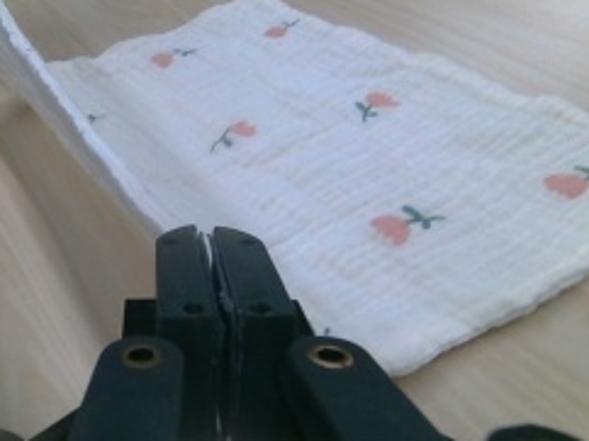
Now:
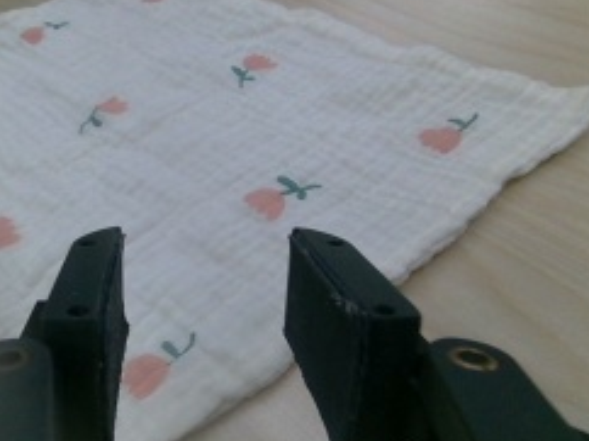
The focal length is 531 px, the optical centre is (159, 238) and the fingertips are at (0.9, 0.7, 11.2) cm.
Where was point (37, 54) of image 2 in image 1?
[167, 77]
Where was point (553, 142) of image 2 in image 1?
out of view
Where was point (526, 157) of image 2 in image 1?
out of view
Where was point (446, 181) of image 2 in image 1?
[573, 225]
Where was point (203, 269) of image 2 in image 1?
[333, 283]
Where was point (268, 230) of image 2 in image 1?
[395, 254]
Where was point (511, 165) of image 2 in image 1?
out of view
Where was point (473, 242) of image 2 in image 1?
out of view
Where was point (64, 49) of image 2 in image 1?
[192, 75]
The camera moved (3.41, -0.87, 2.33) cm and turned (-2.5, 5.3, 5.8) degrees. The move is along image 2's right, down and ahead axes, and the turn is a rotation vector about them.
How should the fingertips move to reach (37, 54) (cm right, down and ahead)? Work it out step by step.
Same point in image 1: (167, 77)
Lens distortion: small
Without the rotation = (167, 77) rotated by (2.5, -5.3, -5.8) degrees = (100, 53)
Shift in x = 100 - 37 = 63 px
Pixels from centre = 100 - 159 = -59 px
Depth = (focal length · move right - pixels from centre · move ahead) / shift = (531 · 3.41 - (-59) · 2.33) / 63 = (1810.71 - (-137.47)) / 63 = 1948.18 / 63 = 30.9 cm
Right of the camera = (x - centre x) · depth / focal length = (37 - 159) · 30.9 / 531 = -7.1 cm
Down from the camera = (y - centre y) · depth / focal length = (54 - 238) · 30.9 / 531 = -10.7 cm
Offset = (right, down, depth) - fingertips = (-7.1, -10.7, 30.9) - (0.9, 0.7, 11.2) = (-8.0, -11.4, 19.7) cm
Between the fingers? no
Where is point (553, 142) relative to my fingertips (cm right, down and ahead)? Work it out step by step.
Same point in image 1: out of view, so can't triangulate
Depth ≈ 20.0 cm
Right of the camera ≈ 15.0 cm
Down from the camera ≈ -3.6 cm
Offset = (right, down, depth) - fingertips = (15.0, -3.6, 20.0) - (0.9, 0.7, 11.2) = (14.1, -4.3, 8.8) cm
Between the fingers? no
